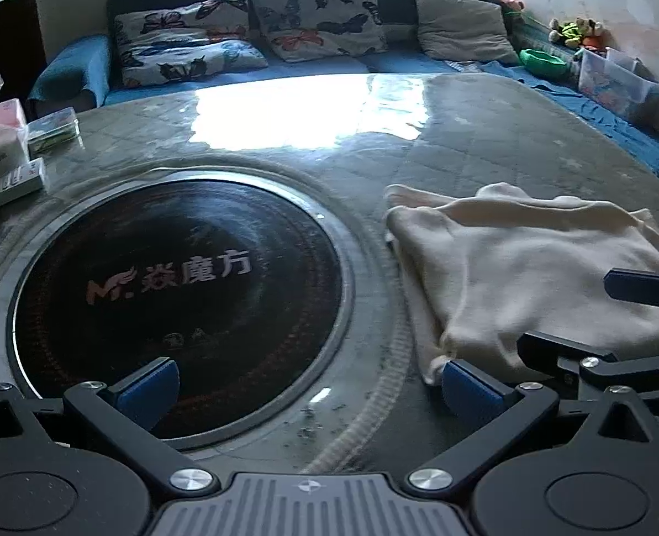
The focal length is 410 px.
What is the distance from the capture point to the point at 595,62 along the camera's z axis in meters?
1.54

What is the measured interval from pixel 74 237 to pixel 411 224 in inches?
9.90

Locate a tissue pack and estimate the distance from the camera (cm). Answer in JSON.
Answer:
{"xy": [0, 145], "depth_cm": 29.6}

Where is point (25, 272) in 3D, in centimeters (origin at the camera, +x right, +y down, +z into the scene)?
(-22.7, 0.4, 24.5)

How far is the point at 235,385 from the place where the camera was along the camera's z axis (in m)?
0.20

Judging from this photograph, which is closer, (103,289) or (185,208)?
(103,289)

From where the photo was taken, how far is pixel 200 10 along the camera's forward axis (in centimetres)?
148.2

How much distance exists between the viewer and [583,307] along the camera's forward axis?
0.22 metres

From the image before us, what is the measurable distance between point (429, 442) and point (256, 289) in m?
0.14

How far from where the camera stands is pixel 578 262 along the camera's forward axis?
24.7 centimetres

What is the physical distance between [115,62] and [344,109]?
1499mm

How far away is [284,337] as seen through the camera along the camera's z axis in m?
0.23

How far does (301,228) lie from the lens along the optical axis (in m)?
0.30

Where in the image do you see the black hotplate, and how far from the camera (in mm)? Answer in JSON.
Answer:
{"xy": [182, 294], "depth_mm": 244}

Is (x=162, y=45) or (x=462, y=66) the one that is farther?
(x=462, y=66)

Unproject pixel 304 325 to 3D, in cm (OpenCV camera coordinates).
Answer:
(-1.4, 3.3, 23.3)

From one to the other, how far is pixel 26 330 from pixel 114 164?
0.20 meters

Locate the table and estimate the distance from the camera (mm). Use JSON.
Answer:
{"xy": [420, 139], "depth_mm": 412}

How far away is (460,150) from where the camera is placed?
404mm

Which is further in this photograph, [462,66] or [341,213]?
[462,66]

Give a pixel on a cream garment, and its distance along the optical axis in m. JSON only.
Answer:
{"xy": [530, 272], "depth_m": 0.242}
